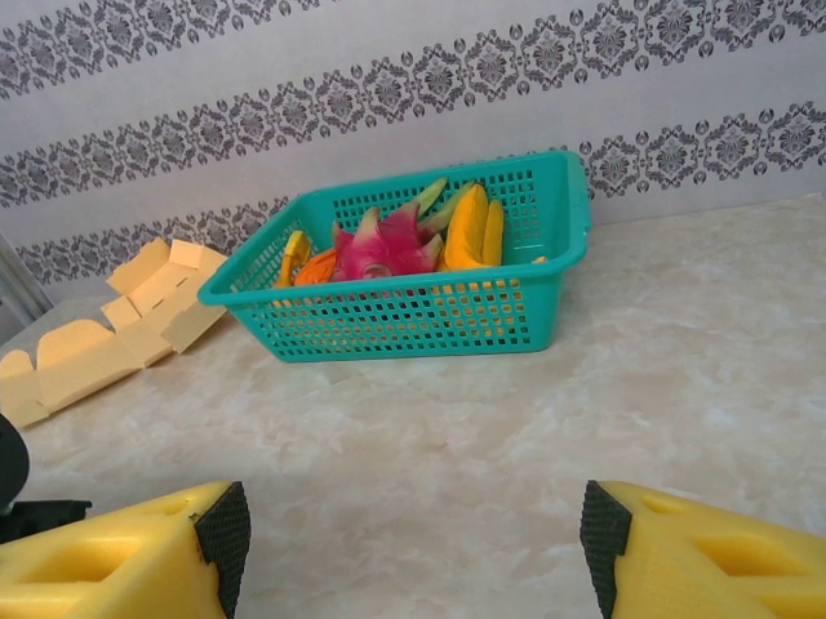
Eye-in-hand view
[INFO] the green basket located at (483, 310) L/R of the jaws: Right
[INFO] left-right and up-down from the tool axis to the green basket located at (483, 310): Right: 5.8 cm / down: 10.5 cm
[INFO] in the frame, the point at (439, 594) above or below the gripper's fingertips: Below
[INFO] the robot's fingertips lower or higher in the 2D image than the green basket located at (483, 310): Lower
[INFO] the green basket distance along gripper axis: 30.6 cm
